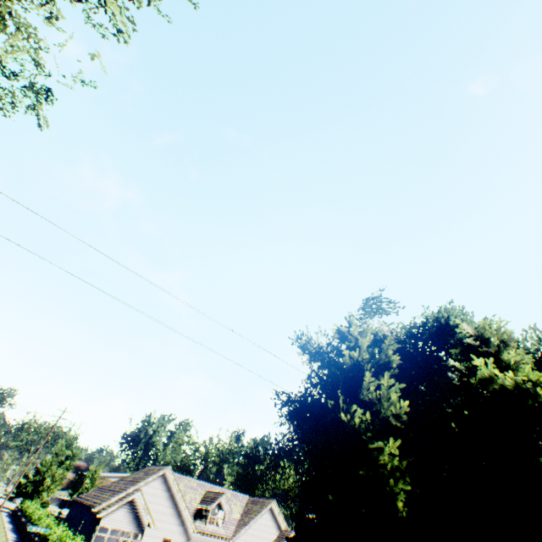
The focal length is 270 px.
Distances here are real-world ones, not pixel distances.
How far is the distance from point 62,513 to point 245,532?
4008 cm

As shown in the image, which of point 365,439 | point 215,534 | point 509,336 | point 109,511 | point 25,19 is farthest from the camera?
point 215,534

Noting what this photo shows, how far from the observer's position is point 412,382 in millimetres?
10188

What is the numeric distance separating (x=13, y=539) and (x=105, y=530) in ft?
30.9

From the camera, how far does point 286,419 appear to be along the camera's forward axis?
1404 centimetres

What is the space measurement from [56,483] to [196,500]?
28.9 m

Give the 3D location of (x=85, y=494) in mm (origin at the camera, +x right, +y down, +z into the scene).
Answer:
(-20471, 24668, 29844)

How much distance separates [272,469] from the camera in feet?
221

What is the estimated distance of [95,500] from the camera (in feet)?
85.0

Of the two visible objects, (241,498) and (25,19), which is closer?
(25,19)

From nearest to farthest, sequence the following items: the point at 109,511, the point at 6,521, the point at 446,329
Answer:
the point at 446,329 < the point at 109,511 < the point at 6,521

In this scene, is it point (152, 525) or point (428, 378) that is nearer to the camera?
point (428, 378)

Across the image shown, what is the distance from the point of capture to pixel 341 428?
749cm

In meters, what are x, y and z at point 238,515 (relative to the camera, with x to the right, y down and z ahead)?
(-4.02, 30.09, 33.38)

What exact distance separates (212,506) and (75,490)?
30038 mm

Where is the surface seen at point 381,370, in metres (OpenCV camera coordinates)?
(3.75, 3.38, 9.20)

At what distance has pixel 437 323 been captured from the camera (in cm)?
1105

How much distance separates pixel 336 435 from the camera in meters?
7.72

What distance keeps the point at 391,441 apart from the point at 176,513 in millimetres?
32004

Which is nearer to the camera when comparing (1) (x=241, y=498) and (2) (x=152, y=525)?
(2) (x=152, y=525)

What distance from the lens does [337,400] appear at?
26.3ft

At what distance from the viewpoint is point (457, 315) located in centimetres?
1138

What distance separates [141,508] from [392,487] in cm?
2983
